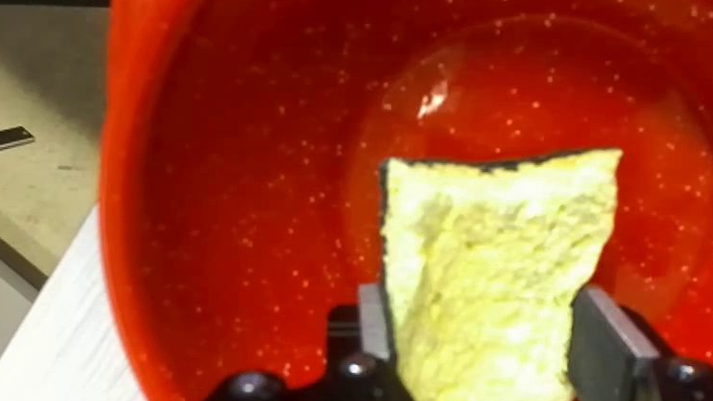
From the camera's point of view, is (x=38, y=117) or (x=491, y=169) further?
(x=38, y=117)

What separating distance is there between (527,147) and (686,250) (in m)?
0.05

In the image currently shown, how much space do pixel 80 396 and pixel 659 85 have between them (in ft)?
0.63

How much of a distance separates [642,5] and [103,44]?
1.18m

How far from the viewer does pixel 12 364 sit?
0.22 m

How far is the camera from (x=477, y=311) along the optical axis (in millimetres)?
163

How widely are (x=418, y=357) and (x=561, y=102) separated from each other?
0.07 m

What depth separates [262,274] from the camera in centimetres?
17.4

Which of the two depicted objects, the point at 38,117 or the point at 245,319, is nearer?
the point at 245,319

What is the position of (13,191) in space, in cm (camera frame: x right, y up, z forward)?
(-65.3, 1.6, 132.7)

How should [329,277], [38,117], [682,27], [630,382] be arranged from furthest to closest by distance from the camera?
1. [38,117]
2. [329,277]
3. [682,27]
4. [630,382]

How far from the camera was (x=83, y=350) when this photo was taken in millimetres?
215

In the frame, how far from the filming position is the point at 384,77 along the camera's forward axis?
17.5cm

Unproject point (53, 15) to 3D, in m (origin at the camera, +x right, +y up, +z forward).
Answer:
(-0.521, 0.316, 1.222)

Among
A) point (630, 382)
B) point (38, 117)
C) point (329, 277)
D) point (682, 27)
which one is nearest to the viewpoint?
point (630, 382)

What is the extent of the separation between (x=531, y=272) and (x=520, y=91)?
45 mm

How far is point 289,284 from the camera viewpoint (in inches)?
7.07

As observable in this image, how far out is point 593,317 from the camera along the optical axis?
0.15 meters

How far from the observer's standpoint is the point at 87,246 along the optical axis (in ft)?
0.68

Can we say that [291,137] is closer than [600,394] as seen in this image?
No

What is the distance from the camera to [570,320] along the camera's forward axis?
16.5cm

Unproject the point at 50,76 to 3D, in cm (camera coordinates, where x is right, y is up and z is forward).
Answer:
(-54.3, 21.7, 124.9)
